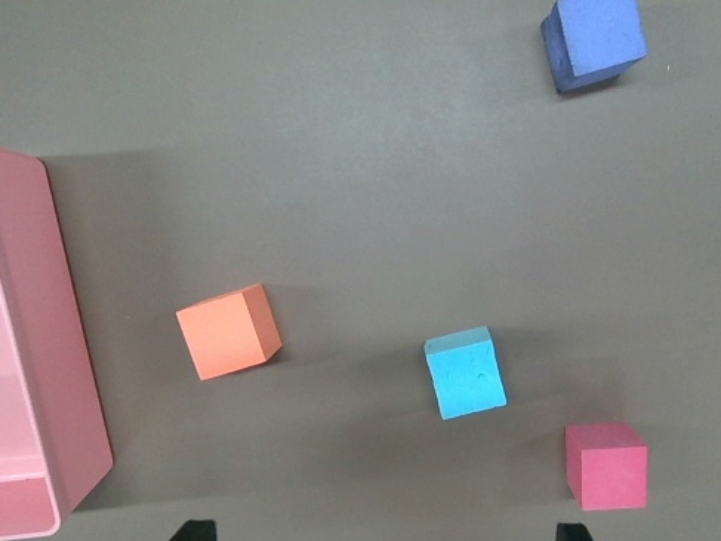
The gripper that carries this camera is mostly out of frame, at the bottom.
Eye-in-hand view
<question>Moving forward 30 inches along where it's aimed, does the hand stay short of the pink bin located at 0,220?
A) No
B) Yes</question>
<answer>A) No</answer>
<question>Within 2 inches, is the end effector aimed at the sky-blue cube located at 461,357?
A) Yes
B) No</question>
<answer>A) Yes</answer>
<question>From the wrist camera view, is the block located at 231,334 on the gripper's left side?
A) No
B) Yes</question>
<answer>B) Yes</answer>
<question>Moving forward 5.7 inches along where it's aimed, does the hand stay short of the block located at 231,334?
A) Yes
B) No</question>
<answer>A) Yes</answer>
